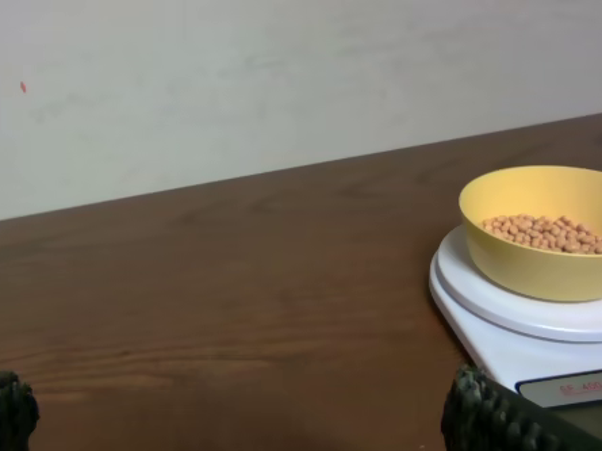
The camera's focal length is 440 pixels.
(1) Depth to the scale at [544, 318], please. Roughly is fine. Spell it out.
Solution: eleven inches
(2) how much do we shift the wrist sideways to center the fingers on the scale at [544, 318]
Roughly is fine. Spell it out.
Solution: seven inches to the right
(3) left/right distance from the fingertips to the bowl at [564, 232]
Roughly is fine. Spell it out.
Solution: nine inches to the right
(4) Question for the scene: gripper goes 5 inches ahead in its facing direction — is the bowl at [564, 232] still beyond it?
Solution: yes
